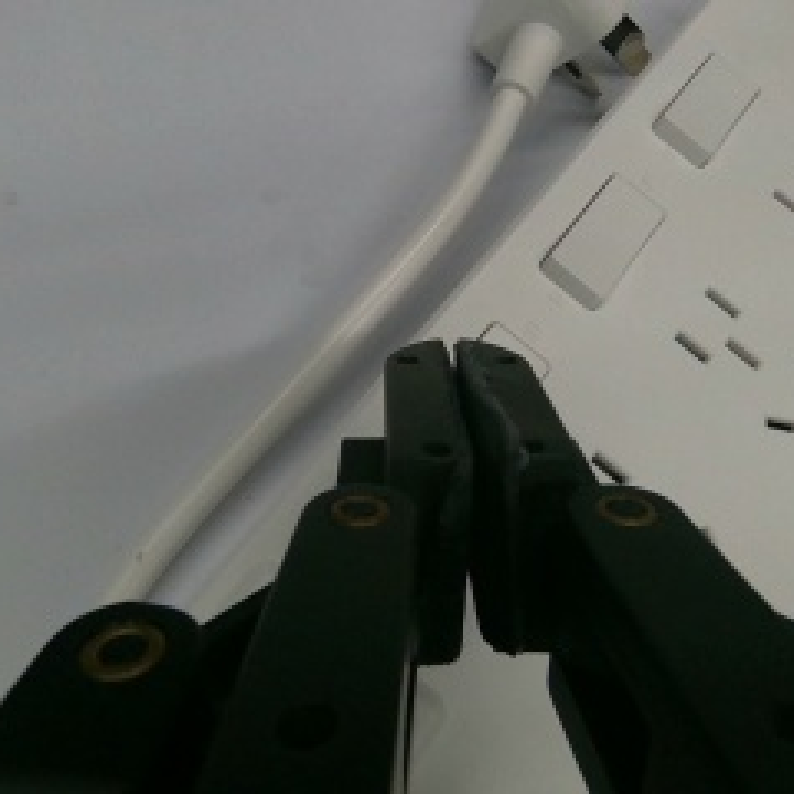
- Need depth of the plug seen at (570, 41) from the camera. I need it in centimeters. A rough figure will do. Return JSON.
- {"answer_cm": 16}
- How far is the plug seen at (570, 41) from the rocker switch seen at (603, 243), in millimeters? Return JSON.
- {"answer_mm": 51}
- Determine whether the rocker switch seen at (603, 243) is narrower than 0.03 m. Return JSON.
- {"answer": true}
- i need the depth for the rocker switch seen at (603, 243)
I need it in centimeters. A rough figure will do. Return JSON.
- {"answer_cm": 14}
